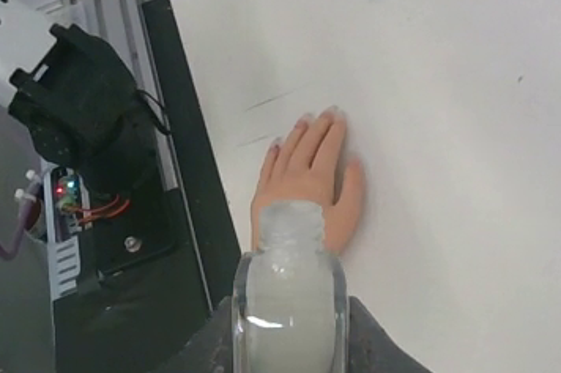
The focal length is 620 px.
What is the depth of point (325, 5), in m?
0.630
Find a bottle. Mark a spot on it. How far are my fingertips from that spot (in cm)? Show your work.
Where the fingertips would meet: at (292, 311), depth ~ 14.9 cm
Bottle: at (290, 301), depth ~ 11.2 cm
Ahead = object depth - fingertip depth = 11.2 - 14.9 = -3.7 cm
Right of the fingertips ~ 0.0 cm
Down from the fingertips ~ -0.6 cm
Distance = sqrt(ahead**2 + right**2 + down**2) = sqrt((-3.7)**2 + 0.0**2 + (-0.6)**2) = 3.7 cm
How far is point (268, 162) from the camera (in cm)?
52.3
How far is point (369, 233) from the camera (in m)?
0.482
